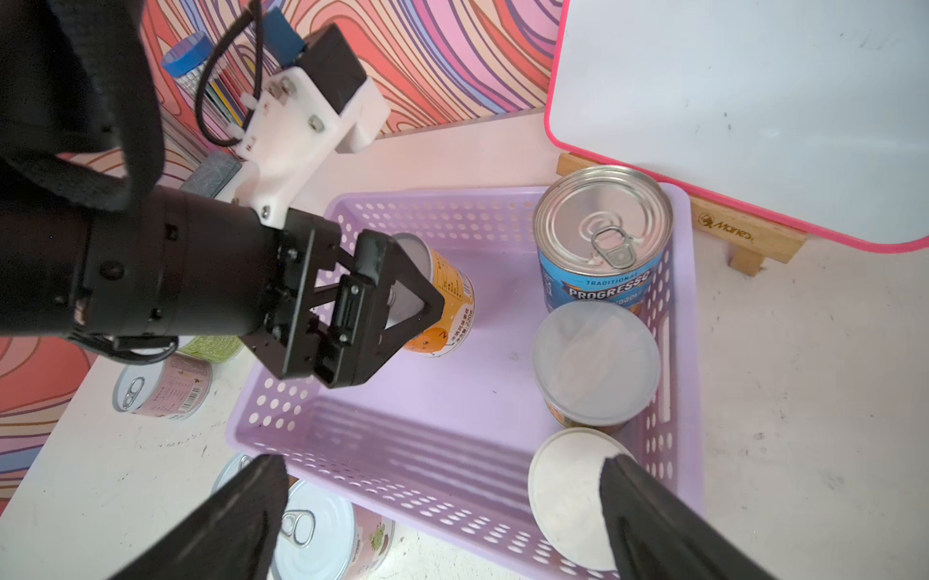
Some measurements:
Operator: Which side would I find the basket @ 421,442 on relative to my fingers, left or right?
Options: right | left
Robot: left
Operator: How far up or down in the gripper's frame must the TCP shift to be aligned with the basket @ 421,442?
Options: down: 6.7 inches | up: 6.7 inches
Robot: down: 6.7 inches
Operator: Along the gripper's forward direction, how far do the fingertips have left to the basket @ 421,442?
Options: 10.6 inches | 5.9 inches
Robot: 5.9 inches
